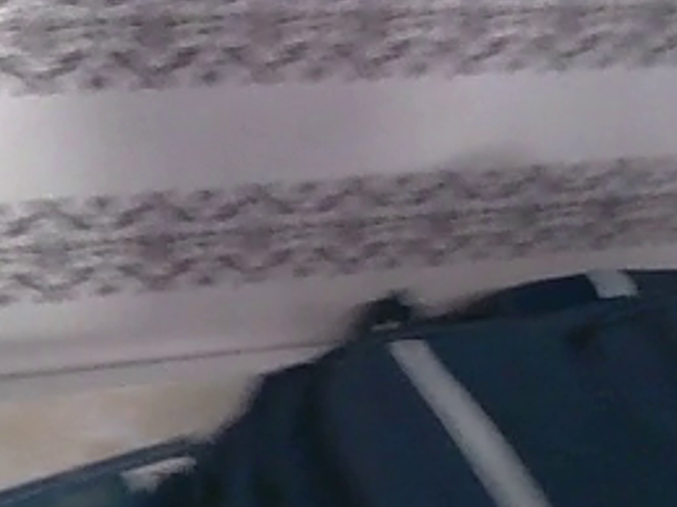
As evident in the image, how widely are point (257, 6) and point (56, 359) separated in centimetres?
24.0

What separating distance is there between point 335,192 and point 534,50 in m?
0.141

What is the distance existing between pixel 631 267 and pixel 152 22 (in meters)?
0.377

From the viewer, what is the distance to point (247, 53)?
0.550 meters

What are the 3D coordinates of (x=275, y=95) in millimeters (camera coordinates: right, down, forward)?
(-35, -87, 569)

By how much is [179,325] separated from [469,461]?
253mm

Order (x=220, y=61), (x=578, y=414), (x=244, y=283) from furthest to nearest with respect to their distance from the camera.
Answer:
1. (x=244, y=283)
2. (x=220, y=61)
3. (x=578, y=414)

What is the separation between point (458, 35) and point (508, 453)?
9.77 inches

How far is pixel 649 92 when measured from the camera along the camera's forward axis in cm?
64.1

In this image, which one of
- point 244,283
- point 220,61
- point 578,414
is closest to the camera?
point 578,414

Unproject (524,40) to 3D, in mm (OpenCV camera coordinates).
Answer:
(106, -122, 595)

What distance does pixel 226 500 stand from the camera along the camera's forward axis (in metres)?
0.425

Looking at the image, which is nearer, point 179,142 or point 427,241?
point 179,142

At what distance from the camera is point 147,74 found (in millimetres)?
541

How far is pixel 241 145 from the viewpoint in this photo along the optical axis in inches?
22.83

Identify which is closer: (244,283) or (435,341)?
(435,341)

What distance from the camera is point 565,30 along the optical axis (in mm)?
598

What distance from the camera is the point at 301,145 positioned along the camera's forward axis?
1.939ft

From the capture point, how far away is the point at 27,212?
56.5cm

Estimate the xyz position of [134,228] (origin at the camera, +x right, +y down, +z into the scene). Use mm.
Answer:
(-117, -14, 590)

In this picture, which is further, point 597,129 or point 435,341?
point 597,129

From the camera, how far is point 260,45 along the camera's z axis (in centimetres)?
55.0

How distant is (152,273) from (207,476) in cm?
19.1
